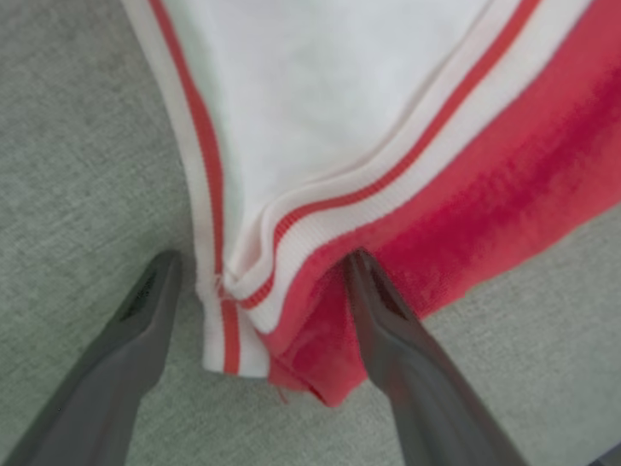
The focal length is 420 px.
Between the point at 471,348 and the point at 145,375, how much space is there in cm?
8.8

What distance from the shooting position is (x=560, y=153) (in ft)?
0.340

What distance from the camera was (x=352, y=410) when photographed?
116 mm

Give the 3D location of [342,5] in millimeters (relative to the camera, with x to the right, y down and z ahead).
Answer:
(6, -42, 79)

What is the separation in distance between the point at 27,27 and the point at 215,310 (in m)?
0.065

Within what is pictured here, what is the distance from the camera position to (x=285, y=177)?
0.291 ft

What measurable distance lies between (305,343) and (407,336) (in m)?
0.030

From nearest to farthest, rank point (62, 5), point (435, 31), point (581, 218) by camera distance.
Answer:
point (62, 5), point (435, 31), point (581, 218)

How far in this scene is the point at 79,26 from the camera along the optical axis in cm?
6.6

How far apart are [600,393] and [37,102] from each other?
0.185m

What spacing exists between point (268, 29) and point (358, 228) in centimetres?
4.5

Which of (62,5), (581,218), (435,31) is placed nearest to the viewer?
(62,5)

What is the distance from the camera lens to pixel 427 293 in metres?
0.105

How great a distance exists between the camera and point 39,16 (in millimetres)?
64

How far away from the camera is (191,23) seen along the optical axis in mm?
70

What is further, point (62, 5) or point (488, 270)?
point (488, 270)

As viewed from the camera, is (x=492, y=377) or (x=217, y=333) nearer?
(x=217, y=333)

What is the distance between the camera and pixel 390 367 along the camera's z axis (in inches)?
3.13

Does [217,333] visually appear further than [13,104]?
Yes

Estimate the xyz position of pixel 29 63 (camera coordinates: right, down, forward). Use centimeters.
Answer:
(-4.9, -3.0, 6.5)

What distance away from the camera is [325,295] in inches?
3.96

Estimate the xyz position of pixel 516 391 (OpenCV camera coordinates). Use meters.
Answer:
(0.062, 0.048, 0.135)

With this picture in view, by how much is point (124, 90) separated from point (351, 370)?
0.084m
